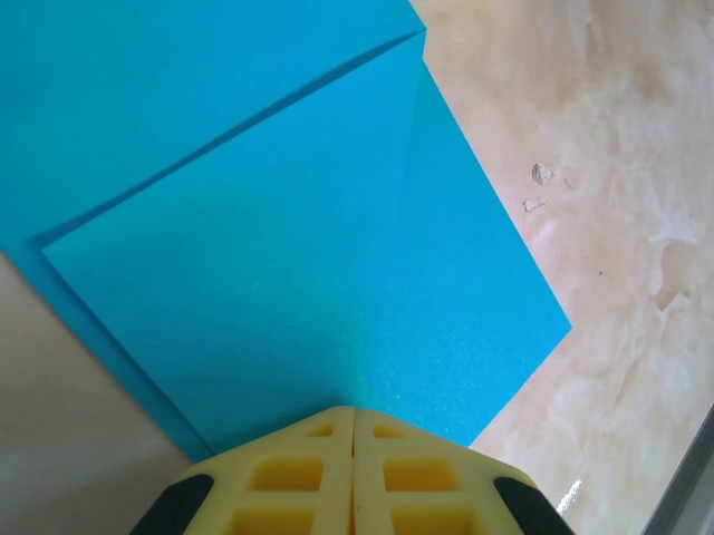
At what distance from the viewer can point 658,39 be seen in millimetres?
177

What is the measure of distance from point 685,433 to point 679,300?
0.06 m

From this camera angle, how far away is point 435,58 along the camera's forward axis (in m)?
0.11

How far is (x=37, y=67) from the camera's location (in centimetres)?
6.6

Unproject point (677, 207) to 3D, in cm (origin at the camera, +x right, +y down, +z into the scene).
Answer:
(14.1, -2.7, 18.7)

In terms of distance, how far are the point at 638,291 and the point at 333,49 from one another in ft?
0.48

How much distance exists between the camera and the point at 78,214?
0.07m

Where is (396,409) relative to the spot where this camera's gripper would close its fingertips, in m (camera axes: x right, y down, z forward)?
(0.010, -0.002, 0.009)

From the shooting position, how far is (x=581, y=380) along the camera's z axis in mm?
147

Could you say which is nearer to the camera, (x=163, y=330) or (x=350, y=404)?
(x=163, y=330)

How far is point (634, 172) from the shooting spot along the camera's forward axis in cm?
16.6

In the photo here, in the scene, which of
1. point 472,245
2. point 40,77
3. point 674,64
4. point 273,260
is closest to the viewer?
point 40,77

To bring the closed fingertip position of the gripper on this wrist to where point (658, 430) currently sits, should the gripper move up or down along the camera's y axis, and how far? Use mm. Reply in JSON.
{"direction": "down", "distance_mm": 31}

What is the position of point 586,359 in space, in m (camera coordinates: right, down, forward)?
(0.080, 0.030, 0.148)

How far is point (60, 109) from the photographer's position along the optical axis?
2.66 inches

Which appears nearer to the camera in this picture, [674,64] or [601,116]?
[601,116]

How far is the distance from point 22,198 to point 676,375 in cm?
23.2

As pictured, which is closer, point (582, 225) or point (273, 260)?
point (273, 260)

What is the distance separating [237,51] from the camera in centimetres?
8.2

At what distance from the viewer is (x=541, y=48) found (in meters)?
0.14

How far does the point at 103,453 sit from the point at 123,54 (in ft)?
0.22

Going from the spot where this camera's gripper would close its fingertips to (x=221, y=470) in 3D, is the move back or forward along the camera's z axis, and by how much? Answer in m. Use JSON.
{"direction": "back", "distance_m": 0.029}

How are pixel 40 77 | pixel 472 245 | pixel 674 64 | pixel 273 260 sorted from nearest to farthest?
pixel 40 77 → pixel 273 260 → pixel 472 245 → pixel 674 64

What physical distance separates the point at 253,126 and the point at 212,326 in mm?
39

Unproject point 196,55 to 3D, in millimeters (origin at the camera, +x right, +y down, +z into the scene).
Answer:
(-28, -39, 78)

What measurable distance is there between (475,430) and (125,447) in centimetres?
8.5

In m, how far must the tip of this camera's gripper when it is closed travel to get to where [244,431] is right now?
0.02
